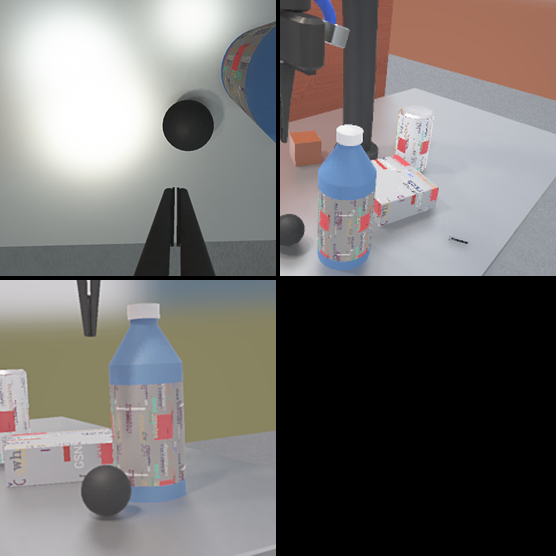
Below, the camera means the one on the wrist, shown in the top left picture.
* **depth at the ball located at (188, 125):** 8.8 inches.
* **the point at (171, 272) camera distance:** 54.8 inches.
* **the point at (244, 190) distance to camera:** 10.8 inches.
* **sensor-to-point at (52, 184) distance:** 11.9 inches.
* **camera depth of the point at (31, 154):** 11.7 inches.
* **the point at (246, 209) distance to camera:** 11.0 inches.
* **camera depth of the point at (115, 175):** 11.4 inches.
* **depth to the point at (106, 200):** 11.8 inches.
